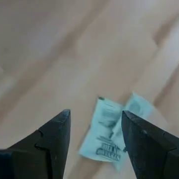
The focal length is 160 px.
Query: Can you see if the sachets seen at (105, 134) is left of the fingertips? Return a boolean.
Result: false
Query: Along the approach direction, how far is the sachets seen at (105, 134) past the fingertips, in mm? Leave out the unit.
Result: 47
